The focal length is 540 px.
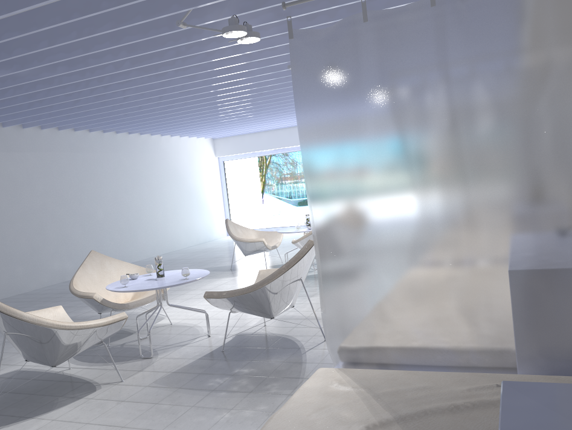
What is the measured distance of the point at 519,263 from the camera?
2070mm

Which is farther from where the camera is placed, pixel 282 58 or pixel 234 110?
pixel 234 110

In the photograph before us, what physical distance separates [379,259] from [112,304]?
2.95m

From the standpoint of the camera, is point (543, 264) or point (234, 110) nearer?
point (543, 264)

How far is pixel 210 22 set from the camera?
4.03m

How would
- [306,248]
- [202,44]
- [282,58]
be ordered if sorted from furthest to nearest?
[282,58] → [202,44] → [306,248]

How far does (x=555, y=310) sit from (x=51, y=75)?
189 inches

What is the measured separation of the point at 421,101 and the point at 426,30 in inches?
11.0

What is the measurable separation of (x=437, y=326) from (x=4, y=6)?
10.6 feet

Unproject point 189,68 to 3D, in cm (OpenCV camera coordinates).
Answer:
(-103, -156, 572)

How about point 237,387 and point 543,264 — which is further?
point 237,387

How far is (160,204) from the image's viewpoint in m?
11.2

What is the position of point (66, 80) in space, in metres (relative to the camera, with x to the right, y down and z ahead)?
(-2.26, -1.38, 5.50)

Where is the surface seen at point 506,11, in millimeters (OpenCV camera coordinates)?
(823, -760, 1991)

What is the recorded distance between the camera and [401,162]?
223 cm

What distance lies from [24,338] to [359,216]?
2.27m

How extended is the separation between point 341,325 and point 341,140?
808 millimetres

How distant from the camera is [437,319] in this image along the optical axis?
2238 mm

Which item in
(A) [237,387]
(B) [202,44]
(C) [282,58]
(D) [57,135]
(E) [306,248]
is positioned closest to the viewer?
(A) [237,387]

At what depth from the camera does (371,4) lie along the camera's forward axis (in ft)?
13.8

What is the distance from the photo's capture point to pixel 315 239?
94.1 inches

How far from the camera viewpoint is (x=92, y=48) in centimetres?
446

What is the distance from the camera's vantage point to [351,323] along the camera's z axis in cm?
237
